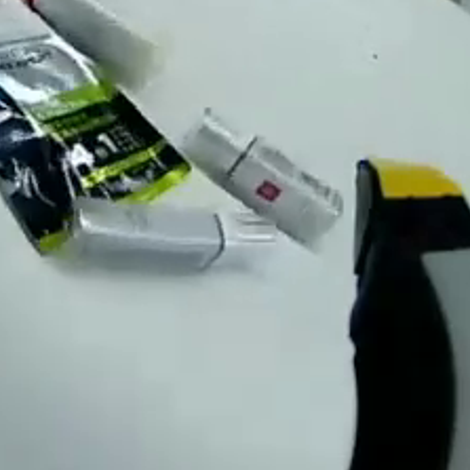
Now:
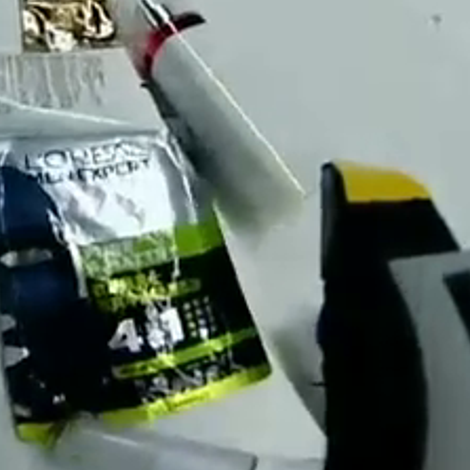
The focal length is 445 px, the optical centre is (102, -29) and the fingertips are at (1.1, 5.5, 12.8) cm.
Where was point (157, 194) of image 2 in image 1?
[62, 71]
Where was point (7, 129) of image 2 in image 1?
out of view
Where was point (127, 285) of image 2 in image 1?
[66, 124]
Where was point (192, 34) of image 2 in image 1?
out of view
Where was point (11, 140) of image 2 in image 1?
out of view
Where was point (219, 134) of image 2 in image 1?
[94, 29]
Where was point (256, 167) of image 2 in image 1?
[125, 45]
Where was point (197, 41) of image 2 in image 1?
out of view
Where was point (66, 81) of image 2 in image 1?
out of view
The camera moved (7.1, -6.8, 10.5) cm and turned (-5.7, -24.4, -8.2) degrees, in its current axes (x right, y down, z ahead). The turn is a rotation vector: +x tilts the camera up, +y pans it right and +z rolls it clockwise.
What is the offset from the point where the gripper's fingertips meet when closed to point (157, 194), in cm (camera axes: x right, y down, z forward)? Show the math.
Match in image 1: (62, 71)
Lens distortion: too large to triangulate
Estimated depth ~ 20.5 cm
Right of the camera ~ 2.8 cm
Down from the camera ~ 11.4 cm
From the fingertips = (right, down, depth) - fingertips = (2.8, 11.4, 20.5) - (1.1, 5.5, 12.8) = (1.7, 5.9, 7.7) cm
Is that point where the fingertips would close? no
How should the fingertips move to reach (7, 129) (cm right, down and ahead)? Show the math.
Match in image 1: out of view, so can't triangulate
Estimated depth ~ 21.3 cm
Right of the camera ~ -4.8 cm
Down from the camera ~ 8.1 cm
From the fingertips = (right, down, depth) - fingertips = (-4.8, 8.1, 21.3) - (1.1, 5.5, 12.8) = (-5.9, 2.6, 8.5) cm
Is that point where the fingertips would close? no
